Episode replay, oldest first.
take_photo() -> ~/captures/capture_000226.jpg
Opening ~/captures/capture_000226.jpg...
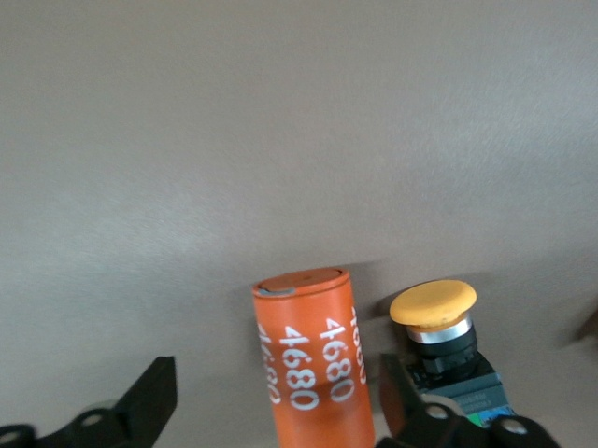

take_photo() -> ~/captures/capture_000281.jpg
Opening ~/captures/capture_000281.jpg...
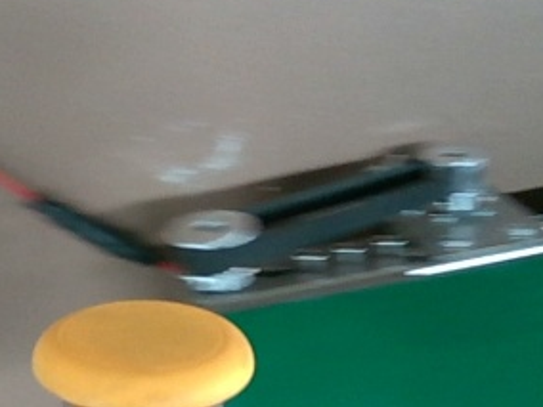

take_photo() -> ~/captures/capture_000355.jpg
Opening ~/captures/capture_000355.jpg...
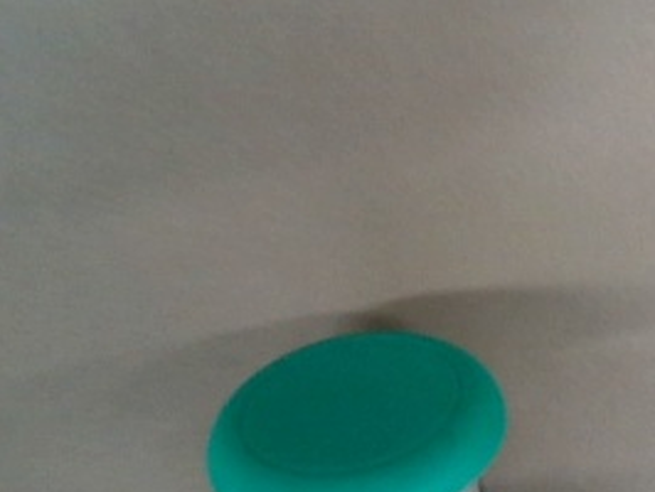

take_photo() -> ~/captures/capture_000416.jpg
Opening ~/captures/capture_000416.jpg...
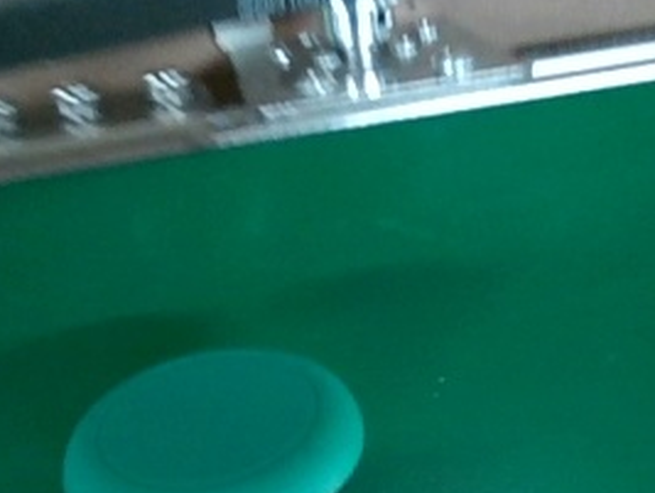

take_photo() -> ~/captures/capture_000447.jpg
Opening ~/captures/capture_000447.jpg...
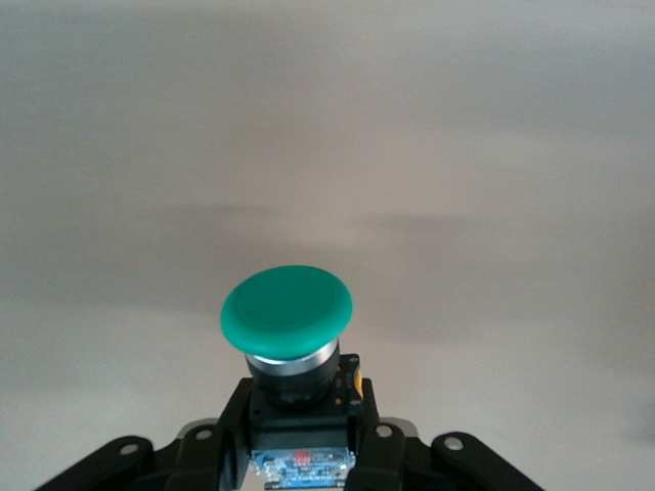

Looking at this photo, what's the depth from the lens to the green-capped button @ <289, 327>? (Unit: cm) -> The camera is 10.8 cm from the green-capped button @ <289, 327>.
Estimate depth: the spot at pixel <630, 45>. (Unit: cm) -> It's 15.5 cm away.
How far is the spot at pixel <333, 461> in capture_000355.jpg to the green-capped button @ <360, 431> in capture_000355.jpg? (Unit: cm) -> That's roughly 0.6 cm.
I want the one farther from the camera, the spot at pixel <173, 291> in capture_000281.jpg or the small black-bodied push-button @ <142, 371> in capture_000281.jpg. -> The spot at pixel <173, 291> in capture_000281.jpg.
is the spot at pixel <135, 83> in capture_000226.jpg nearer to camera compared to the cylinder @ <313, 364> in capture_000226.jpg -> No.
